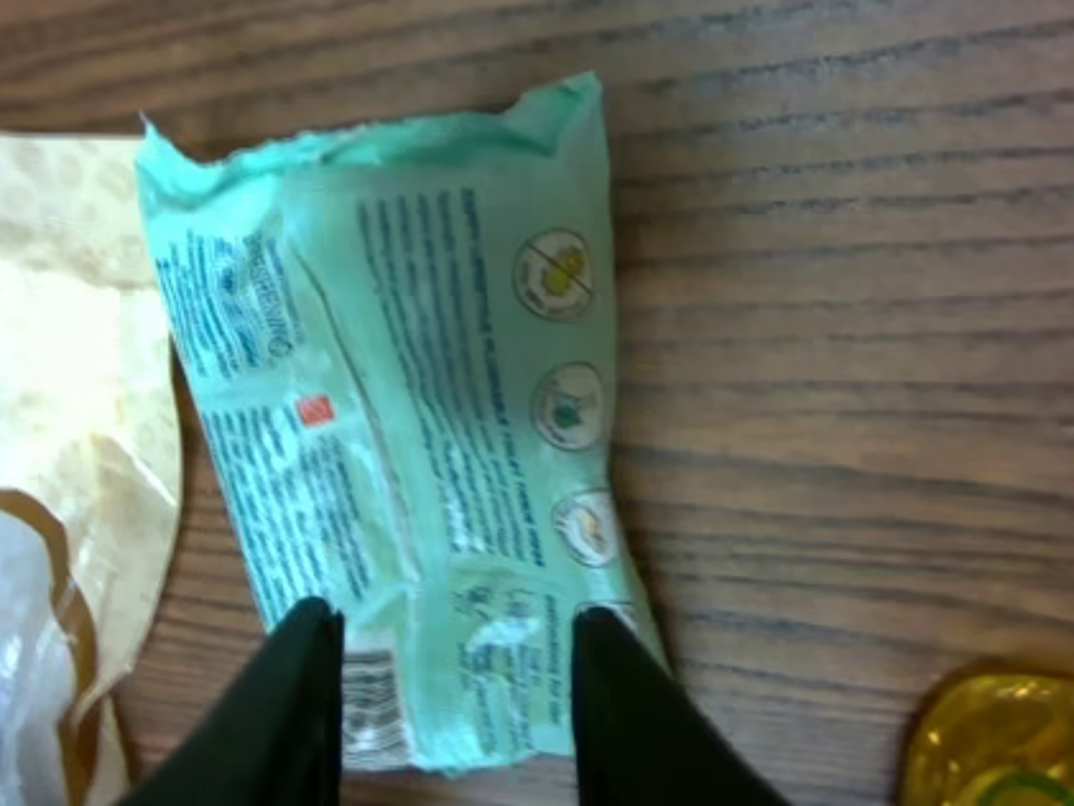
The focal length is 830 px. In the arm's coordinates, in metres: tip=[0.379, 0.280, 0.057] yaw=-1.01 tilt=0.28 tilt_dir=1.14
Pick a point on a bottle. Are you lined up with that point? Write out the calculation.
Bottle: pixel (1029, 740)
Spot straight below the gripper: (515, 524)
Offset right in the picture ≈ 0.088 m
Offset up in the picture ≈ -0.042 m
Picture right, in the arm's axes = (cos(yaw), sin(yaw)) = (cos(-1.01), sin(-1.01)) = (0.532, -0.847)
Picture up, in the arm's axes = (-sin(yaw), cos(yaw)) = (0.847, 0.532)
Move = offset right × picture right + offset up × picture up = 0.088 × (0.532, -0.847) + (-0.042) × (0.847, 0.532) = (0.011, -0.097) m
New position = tip + move = (0.379, 0.280) + (0.011, -0.097) = (0.390, 0.183) m
Length of the move = √(0.011² + (-0.097)²) = 0.098 m
Lined up (within 0.02 m)? 0.098 ≥ 0.02, so no
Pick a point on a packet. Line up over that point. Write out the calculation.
Packet: pixel (394, 419)
Spot straight below the gripper: (515, 524)
Offset right in the picture ≈ -0.020 m
Offset up in the picture ≈ 0.016 m
Picture right, in the arm's axes = (cos(yaw), sin(yaw)) = (cos(-1.01), sin(-1.01)) = (0.532, -0.847)
Picture up, in the arm's axes = (-sin(yaw), cos(yaw)) = (0.847, 0.532)
Move = offset right × picture right + offset up × picture up = -0.020 × (0.532, -0.847) + 0.016 × (0.847, 0.532) = (0.003, 0.025) m
New position = tip + move = (0.379, 0.280) + (0.003, 0.025) = (0.382, 0.305) m
Length of the move = √(0.003² + 0.025²) = 0.025 m
Lined up before the move (within 0.02 m)? 0.025 ≥ 0.02, so no
